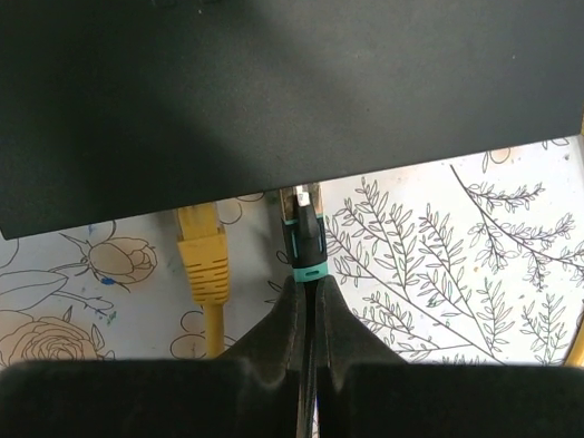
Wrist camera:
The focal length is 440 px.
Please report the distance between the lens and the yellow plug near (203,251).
4.7 in
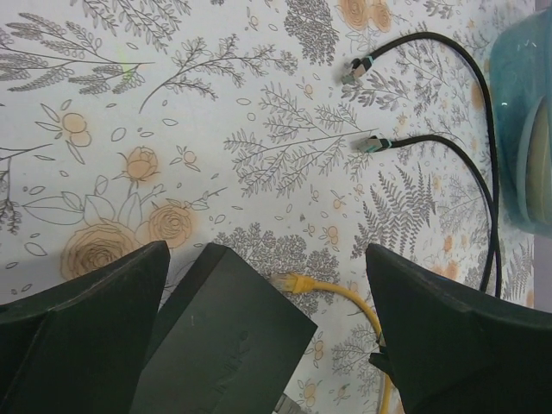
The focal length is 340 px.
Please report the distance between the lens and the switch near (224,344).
7.8 in
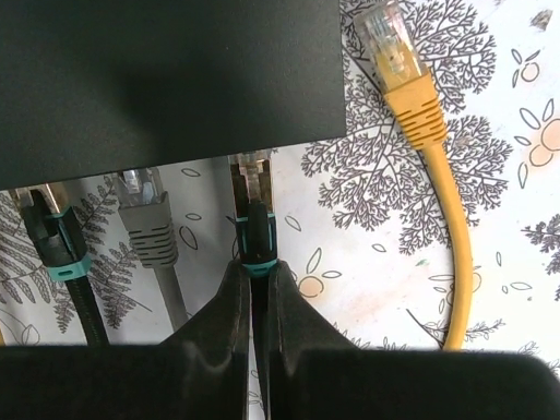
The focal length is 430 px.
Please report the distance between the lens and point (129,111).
3.8 in
